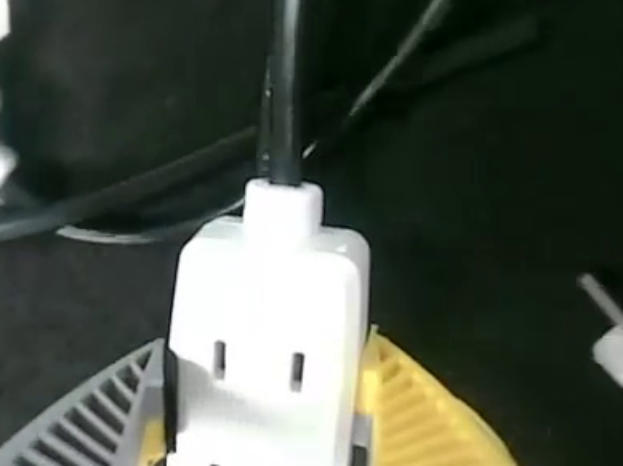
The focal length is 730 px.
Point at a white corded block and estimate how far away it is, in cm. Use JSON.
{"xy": [269, 305], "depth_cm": 11.7}
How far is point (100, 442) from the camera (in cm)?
9.9
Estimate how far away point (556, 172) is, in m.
0.12
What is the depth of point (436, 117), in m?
0.12
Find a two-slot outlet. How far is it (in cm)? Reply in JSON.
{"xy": [220, 345], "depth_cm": 12.2}
